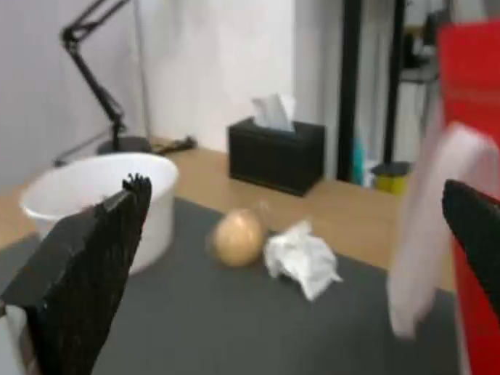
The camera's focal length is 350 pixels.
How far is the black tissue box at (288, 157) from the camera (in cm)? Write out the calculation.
Physical size: about 22.1 cm
Edge pixels: (228, 152), (323, 161)
Size in the image = sqrt((323 - 228)^2 + (161 - 152)^2) = 95 px
Depth = focal length * physical size / size in the image = 350 * 22.1 / 95 = 81.4 cm
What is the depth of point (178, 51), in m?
1.014
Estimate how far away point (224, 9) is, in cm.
89.7
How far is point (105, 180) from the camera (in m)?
0.667
